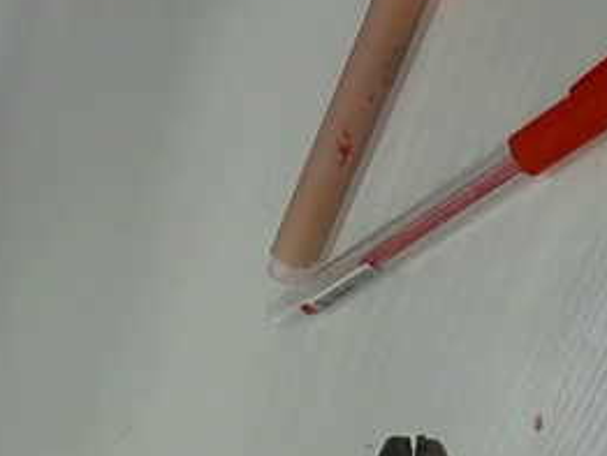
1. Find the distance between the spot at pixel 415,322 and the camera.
About 21.9 cm.
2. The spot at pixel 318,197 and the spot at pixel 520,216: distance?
About 5.4 cm.
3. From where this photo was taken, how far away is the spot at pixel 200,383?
About 26.9 cm.
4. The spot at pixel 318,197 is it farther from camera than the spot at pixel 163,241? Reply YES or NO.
NO.
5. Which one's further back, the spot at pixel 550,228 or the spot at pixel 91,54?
The spot at pixel 91,54.
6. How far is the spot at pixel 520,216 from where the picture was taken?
About 20.0 cm.
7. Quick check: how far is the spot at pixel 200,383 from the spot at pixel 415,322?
About 7.9 cm.
